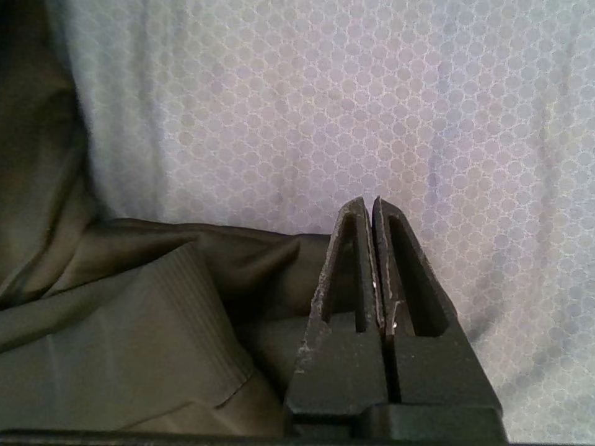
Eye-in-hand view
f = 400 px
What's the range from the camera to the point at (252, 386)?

15 cm, roughly.

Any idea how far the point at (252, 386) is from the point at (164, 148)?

They're about 12 cm apart.

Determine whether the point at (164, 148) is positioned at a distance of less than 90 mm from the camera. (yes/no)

No

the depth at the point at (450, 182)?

Roughly 19 cm from the viewpoint.

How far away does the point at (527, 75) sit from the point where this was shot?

Looks like 18 cm.

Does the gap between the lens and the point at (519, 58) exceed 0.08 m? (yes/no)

Yes

